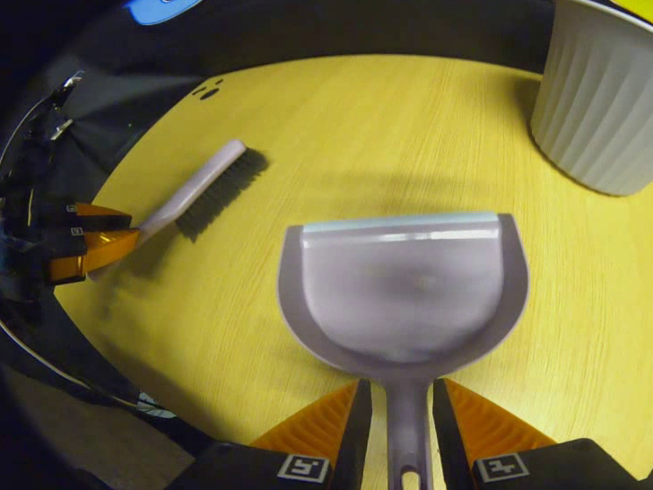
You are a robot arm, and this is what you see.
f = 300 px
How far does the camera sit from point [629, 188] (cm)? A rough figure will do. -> Close to 17 cm.
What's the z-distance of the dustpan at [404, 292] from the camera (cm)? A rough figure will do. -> Depth: 20 cm.
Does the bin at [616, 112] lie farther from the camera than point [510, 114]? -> no
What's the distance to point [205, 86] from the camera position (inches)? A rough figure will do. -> Roughly 25 in from the viewpoint.
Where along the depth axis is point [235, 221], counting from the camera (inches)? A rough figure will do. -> About 12 in.
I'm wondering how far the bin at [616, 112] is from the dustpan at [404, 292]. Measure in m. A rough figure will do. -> ~0.26 m
